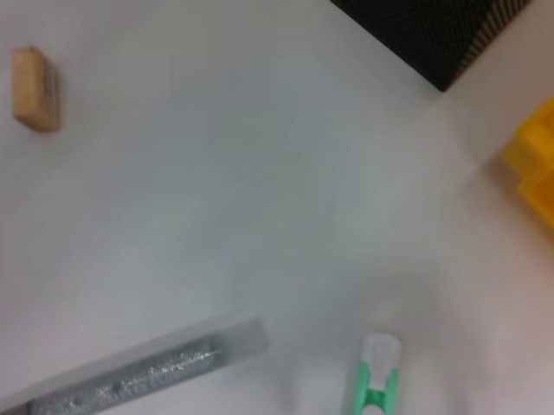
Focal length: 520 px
<question>What's the distance to the eraser from the camera position, in millimetres?</question>
<answer>about 225 millimeters</answer>
<question>How big is the eraser along its longest side, in millimetres?</question>
<answer>about 36 millimeters</answer>
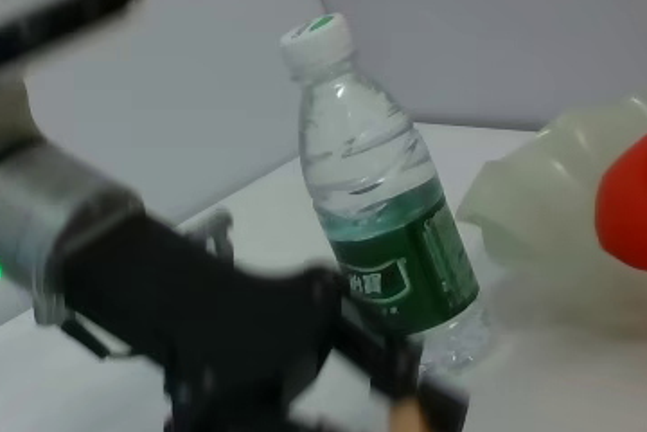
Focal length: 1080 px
<question>What's the distance to the bottle from the camera position, in millimetres?</question>
<answer>about 494 millimeters</answer>
<question>How big is the bottle along its longest side, in millimetres?</question>
<answer>about 179 millimeters</answer>
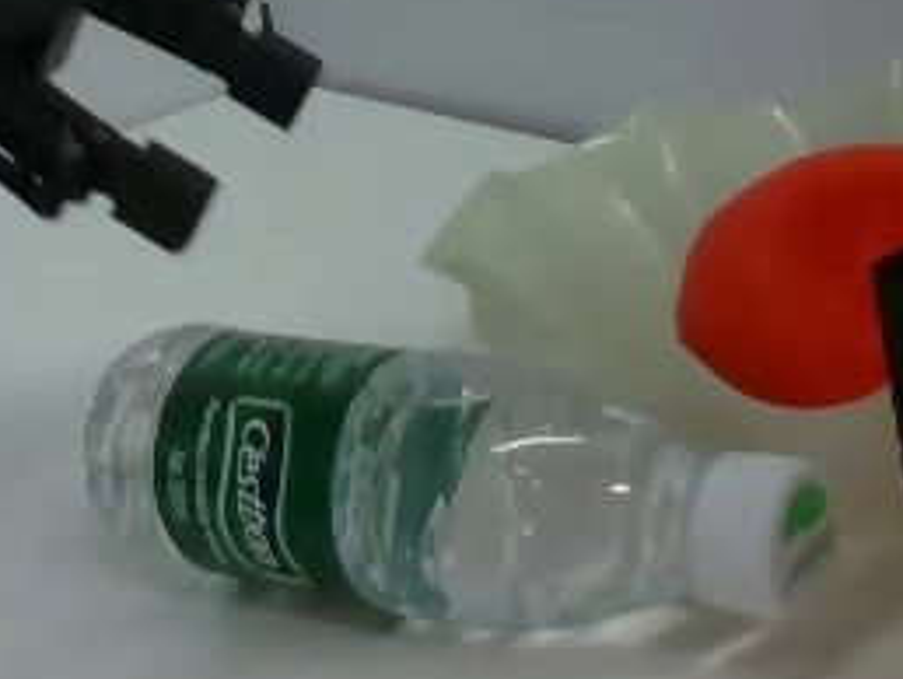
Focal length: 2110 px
<question>What's the distance to the bottle from the camera position, in millimetres?</question>
<answer>about 458 millimeters</answer>
